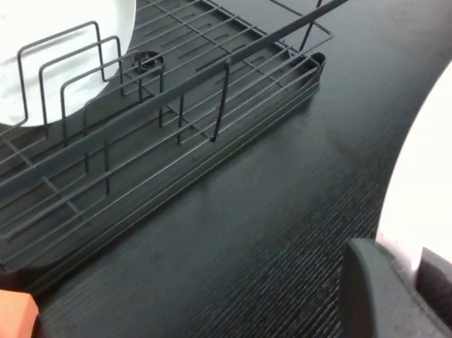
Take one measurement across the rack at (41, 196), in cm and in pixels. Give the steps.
Actual span ≈ 18.0 cm
Edge pixels: (89, 22), (198, 177)
Apparent span = √((198 - 89)² + (177 - 22)²) = 189 px
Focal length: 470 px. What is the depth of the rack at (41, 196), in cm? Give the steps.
Depth = focal length × actual span / apparent span = 470 × 18.0 / 189 = 44.8 cm
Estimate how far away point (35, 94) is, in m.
0.436
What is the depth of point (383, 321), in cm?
7.7
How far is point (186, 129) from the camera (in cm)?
51.0
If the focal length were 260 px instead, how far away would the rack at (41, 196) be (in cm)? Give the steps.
Depth = focal length × actual span / apparent span = 260 × 18.0 / 189 = 24.8 cm
